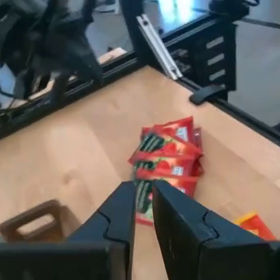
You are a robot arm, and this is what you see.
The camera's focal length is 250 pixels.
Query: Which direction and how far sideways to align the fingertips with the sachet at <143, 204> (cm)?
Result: 2.0 to the right
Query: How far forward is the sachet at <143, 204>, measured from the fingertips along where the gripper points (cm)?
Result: 16.0
